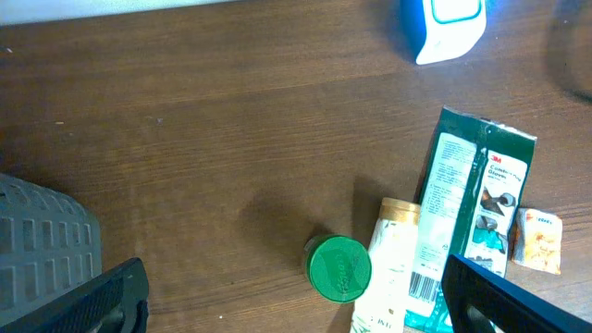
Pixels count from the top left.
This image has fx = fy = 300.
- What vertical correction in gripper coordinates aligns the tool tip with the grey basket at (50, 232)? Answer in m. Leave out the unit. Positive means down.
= 0.092
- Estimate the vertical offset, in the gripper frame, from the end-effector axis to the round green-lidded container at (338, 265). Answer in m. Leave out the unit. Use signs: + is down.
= 0.154
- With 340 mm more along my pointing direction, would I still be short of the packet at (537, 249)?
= no
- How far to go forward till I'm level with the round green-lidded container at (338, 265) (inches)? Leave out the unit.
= 6.4
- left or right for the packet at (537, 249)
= right
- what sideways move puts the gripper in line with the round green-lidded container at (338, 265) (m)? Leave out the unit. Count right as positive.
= 0.043
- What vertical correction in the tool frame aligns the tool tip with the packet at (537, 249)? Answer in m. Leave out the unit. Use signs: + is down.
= 0.194
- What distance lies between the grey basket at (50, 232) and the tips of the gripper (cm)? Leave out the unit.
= 26.9
